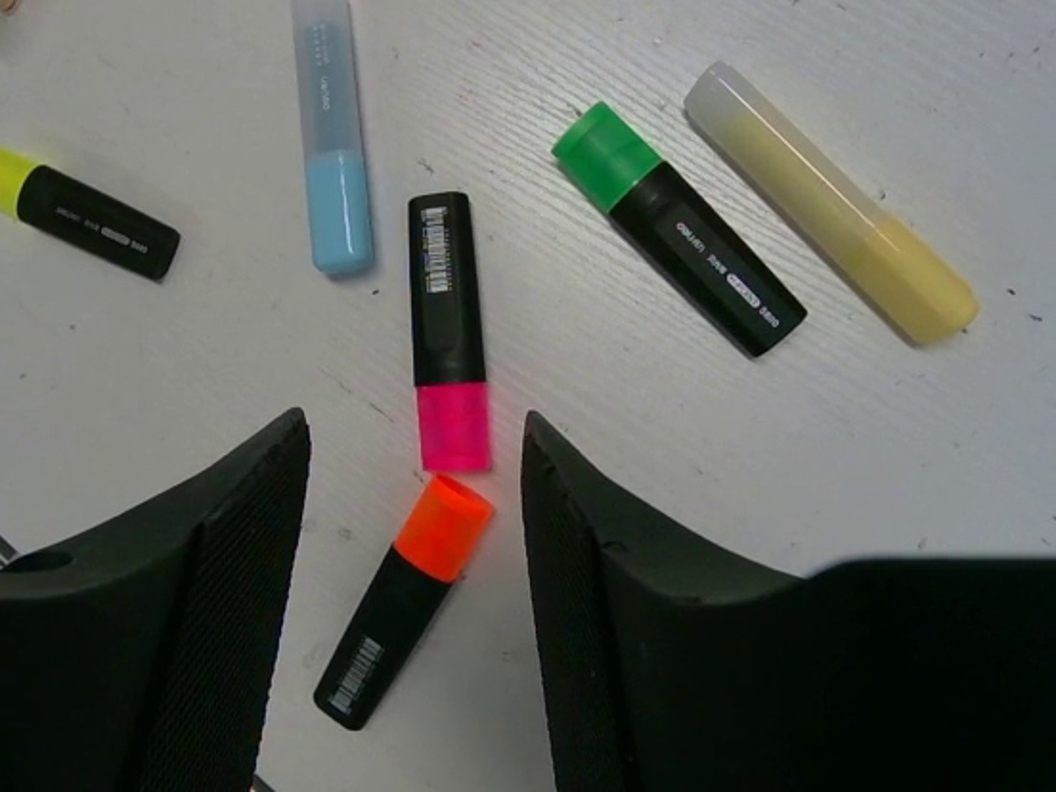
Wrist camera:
- the pink highlighter at x=446, y=312 est. width: 1.0 inches
- the green highlighter at x=628, y=180 est. width: 1.1 inches
- the orange highlighter at x=433, y=548 est. width: 1.0 inches
- the green highlighter at x=628, y=180 long side: 4.1 inches
- longest extent of the pink highlighter at x=446, y=312: 4.1 inches
